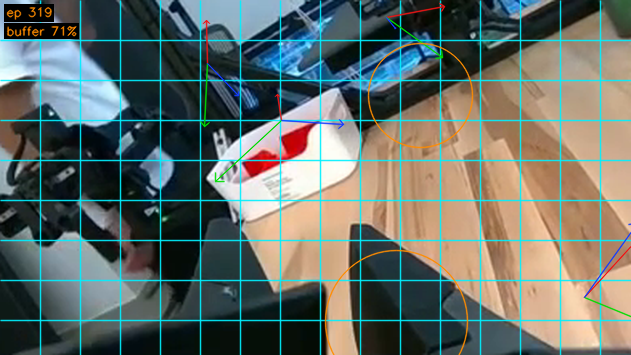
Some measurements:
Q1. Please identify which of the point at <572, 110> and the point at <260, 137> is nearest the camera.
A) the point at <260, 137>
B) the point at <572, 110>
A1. B)

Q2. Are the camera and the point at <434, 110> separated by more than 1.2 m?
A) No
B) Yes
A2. A)

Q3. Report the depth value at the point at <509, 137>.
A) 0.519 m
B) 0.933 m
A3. A)

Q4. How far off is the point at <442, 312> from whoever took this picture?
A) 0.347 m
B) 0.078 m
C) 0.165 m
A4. B)

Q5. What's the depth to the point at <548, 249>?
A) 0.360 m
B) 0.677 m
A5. A)

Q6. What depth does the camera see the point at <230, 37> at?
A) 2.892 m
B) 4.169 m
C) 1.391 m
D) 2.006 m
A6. A)

